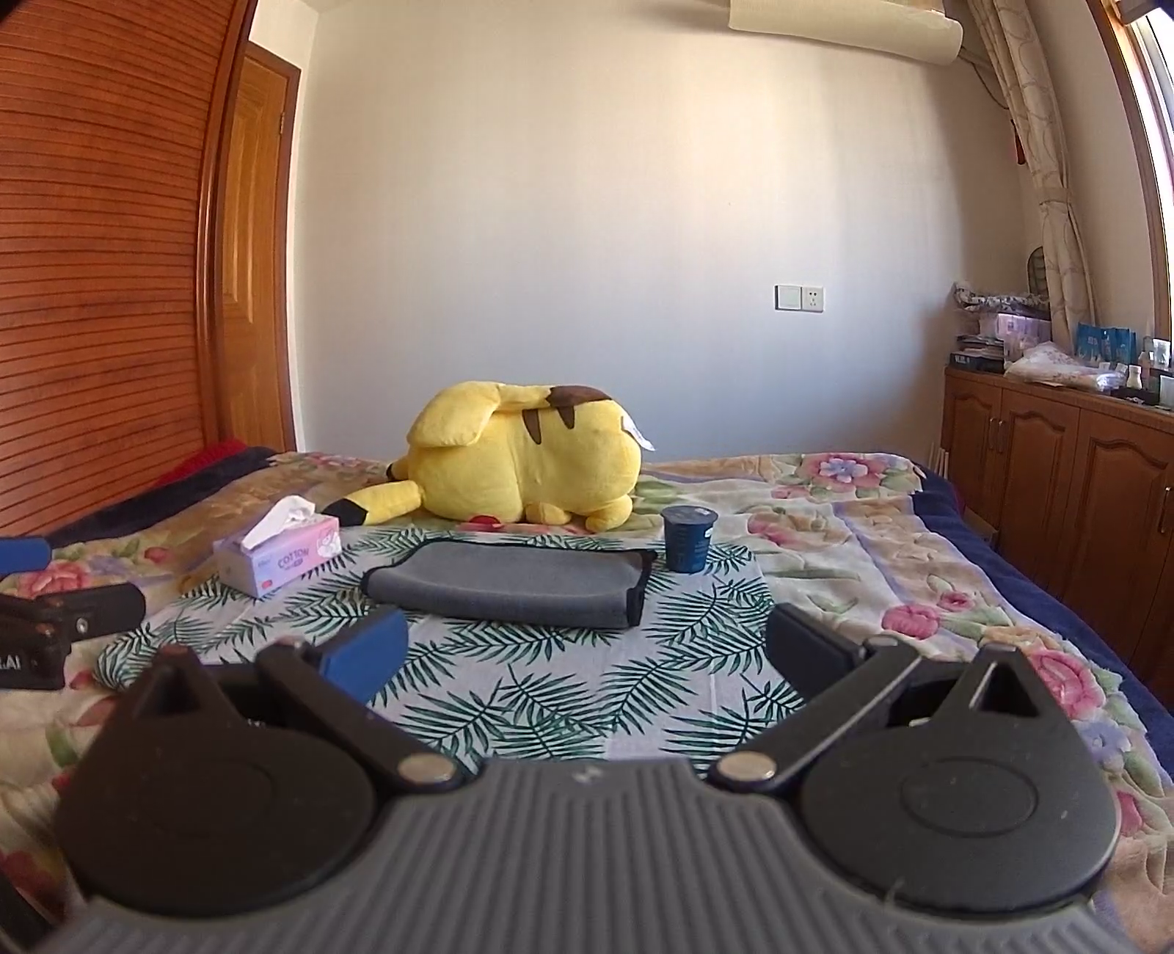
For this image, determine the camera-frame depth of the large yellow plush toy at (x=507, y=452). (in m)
0.814 meters.
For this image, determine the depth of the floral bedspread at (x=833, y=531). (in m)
0.755 meters.
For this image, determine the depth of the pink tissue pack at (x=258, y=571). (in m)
0.508 meters.
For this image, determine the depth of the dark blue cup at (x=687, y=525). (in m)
0.594 meters.
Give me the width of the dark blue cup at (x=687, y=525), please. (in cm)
5.1 centimeters.
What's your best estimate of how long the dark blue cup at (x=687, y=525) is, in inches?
3.1 inches.
